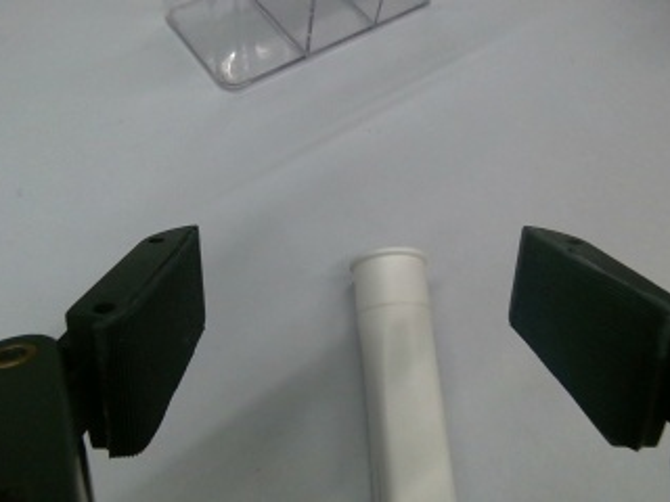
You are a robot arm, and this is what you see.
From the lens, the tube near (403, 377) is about 145 mm away.
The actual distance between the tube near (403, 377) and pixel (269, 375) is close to 44 mm.
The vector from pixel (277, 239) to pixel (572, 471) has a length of 129 mm.
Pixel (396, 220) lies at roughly 182 mm from the camera.
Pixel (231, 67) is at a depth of 200 mm.
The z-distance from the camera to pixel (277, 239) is 171 mm.
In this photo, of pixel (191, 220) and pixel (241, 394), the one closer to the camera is pixel (241, 394).
